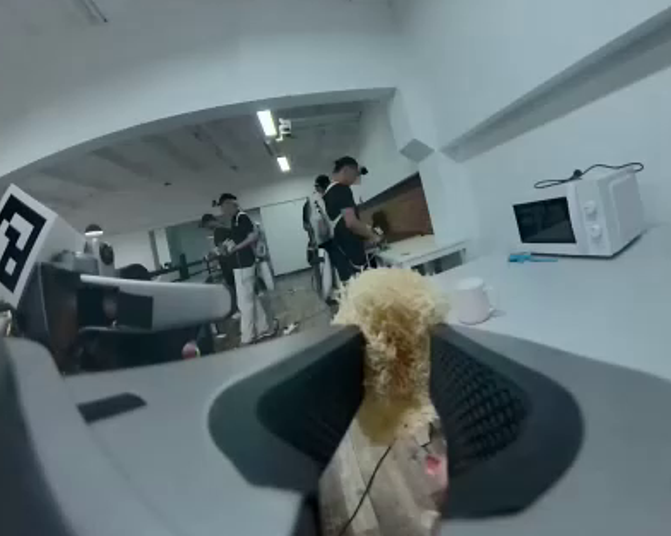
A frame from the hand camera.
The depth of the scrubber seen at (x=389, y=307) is 0.1 meters.
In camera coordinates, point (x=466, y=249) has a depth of 1.7 meters.
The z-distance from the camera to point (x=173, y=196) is 5.3 meters.
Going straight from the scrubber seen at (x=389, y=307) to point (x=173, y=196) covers 6.5 meters.
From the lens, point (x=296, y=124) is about 3.6 meters away.
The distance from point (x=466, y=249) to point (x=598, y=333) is 1.5 meters.
